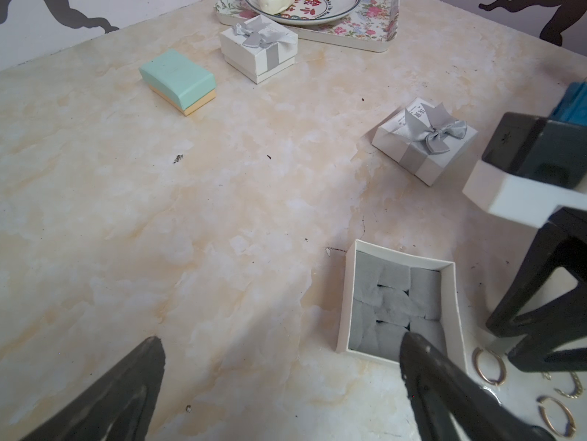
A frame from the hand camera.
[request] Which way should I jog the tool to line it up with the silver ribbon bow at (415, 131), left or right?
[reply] To center on the silver ribbon bow at (415, 131), the arm must translate right.
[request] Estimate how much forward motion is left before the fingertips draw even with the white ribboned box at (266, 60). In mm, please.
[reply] The white ribboned box at (266, 60) lies ahead of the gripper tips, along the gripper axis, by 303mm.
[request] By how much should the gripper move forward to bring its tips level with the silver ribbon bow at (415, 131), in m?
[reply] The approach-axis offset between the TCP and the silver ribbon bow at (415, 131) is 0.190m.
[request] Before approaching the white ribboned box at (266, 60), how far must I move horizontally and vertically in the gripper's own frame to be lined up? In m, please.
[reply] In the gripper's own frame, pointing the fingers straight at the white ribboned box at (266, 60) calls for a shift of 0.018m left and 0.106m up.
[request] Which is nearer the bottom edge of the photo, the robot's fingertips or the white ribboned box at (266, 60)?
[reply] The robot's fingertips are closer to the bottom edge than the white ribboned box at (266, 60).
